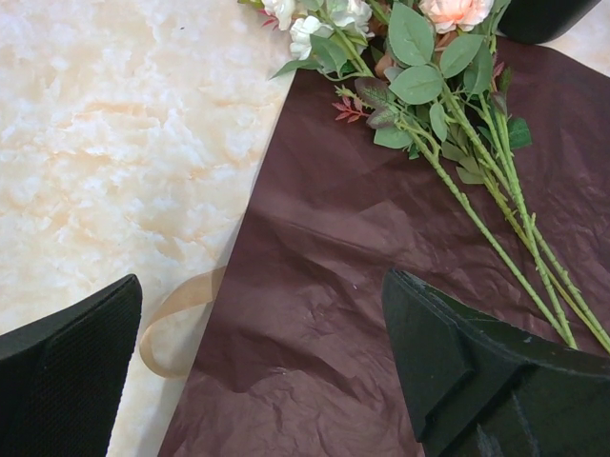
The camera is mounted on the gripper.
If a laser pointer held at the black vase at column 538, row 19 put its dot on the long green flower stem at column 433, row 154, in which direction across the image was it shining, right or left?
left
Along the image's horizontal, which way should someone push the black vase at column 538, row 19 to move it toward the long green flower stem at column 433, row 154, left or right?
left
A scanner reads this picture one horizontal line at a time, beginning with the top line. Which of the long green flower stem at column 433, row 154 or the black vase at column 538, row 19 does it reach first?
the black vase
